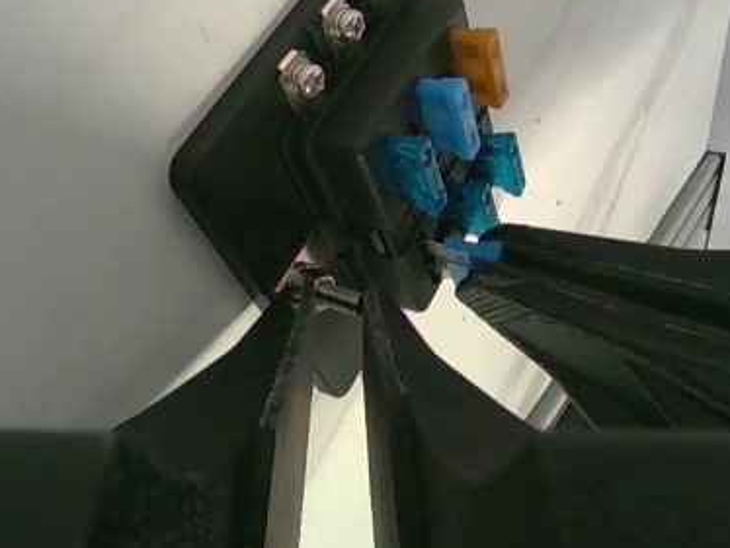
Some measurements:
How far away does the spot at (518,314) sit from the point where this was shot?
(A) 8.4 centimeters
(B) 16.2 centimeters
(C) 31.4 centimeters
B
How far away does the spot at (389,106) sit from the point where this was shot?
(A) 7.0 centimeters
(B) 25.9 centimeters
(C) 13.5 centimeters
C
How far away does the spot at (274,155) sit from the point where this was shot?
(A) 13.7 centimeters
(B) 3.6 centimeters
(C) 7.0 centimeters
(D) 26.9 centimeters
A
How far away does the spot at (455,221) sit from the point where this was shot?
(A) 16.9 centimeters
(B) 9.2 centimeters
A
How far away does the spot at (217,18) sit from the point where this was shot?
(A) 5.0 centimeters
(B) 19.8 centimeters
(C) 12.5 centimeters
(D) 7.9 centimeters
C
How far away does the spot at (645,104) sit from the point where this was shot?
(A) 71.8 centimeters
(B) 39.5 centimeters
B
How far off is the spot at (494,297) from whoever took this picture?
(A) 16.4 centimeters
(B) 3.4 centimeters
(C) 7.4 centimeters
A
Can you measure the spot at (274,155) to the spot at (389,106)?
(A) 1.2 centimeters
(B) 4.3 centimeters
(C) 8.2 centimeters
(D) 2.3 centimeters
D
